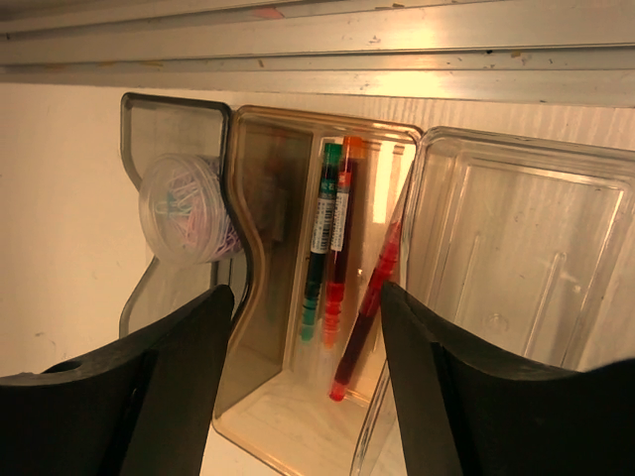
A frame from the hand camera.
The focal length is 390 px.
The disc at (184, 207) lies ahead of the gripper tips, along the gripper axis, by 6 cm.
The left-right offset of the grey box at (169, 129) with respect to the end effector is 8 cm left.
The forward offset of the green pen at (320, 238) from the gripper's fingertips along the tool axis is 5 cm.
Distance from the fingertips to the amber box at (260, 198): 7 cm.
